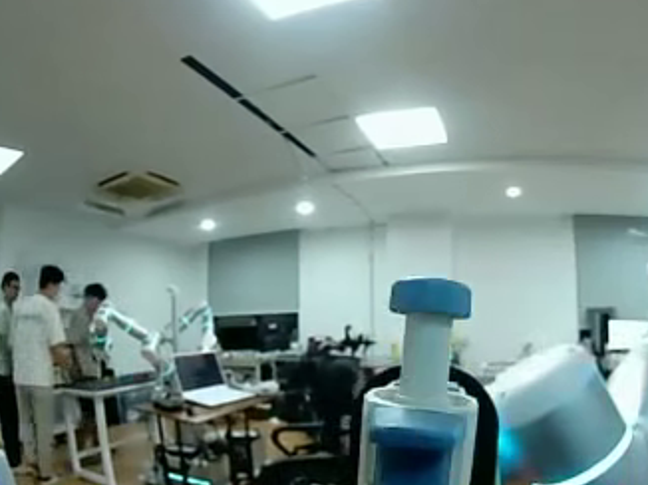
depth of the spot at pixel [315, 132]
10.9 feet
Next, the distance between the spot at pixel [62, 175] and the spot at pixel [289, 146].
7.2 feet
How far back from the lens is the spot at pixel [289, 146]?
11.7 feet
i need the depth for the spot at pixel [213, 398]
6.8 feet
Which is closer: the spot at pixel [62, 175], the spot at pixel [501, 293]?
The spot at pixel [62, 175]
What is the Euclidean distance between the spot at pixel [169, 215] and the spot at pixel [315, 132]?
7.5 feet
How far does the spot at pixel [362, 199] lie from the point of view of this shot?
15.5 feet
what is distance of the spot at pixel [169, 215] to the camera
15.6 feet
